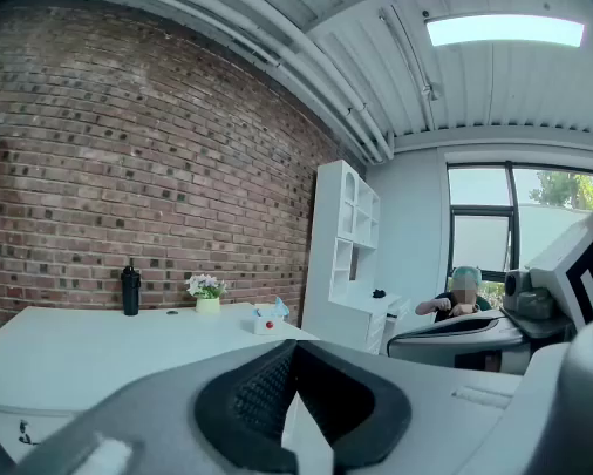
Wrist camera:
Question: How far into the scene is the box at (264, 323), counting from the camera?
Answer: 0.637 m.

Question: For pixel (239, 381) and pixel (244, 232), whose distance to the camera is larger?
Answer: Pixel (244, 232).

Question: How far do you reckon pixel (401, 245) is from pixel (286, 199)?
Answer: 1.588 m.

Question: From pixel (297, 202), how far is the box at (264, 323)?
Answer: 1.029 m.

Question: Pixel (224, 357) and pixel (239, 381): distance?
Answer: 0.026 m.

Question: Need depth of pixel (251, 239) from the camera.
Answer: 1.129 m.

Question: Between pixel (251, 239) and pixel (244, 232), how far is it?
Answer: 0.070 m.

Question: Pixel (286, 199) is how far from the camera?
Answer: 1.352 m.

